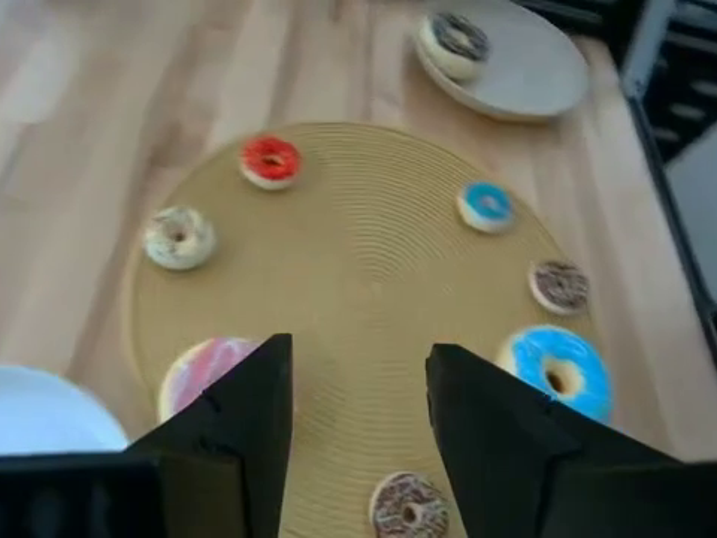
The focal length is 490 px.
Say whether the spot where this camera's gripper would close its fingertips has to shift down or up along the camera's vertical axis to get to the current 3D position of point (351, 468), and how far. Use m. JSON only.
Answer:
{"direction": "down", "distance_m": 0.106}

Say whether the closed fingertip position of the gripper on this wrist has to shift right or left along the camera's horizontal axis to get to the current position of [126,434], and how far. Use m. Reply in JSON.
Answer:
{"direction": "left", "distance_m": 0.144}

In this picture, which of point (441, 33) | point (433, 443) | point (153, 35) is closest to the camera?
point (433, 443)

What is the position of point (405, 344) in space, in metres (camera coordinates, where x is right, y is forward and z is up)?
(0.034, 0.359, -0.056)

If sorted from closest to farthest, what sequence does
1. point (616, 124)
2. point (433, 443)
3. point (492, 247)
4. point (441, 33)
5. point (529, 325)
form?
1. point (433, 443)
2. point (529, 325)
3. point (492, 247)
4. point (441, 33)
5. point (616, 124)

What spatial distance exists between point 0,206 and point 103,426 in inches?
7.56

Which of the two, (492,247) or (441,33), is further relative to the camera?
(441,33)

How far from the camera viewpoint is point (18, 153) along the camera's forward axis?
1.187 feet

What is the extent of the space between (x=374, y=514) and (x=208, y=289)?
7.29 inches

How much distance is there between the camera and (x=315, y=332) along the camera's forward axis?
347mm

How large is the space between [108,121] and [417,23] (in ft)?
1.098

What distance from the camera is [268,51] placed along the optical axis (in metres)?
0.493

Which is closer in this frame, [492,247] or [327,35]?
[492,247]

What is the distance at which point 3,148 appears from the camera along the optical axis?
361 mm

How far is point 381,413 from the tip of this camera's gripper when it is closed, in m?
0.233

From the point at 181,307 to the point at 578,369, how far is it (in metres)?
0.284

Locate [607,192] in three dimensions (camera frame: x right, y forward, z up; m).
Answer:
(0.249, 0.505, 0.077)

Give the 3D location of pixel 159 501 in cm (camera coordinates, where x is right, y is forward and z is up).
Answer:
(-1.5, 3.4, -1.7)

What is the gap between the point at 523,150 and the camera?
1.663 feet

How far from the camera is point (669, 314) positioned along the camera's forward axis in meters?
0.440

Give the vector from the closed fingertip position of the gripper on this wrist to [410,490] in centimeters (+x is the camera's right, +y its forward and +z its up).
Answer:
(2.9, 18.0, -11.2)

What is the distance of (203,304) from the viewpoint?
33.6 centimetres

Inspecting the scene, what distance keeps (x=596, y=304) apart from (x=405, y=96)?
0.891ft

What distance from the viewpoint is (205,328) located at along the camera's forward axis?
32.8 cm

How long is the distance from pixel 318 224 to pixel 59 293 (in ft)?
0.646

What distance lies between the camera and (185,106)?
16.88 inches
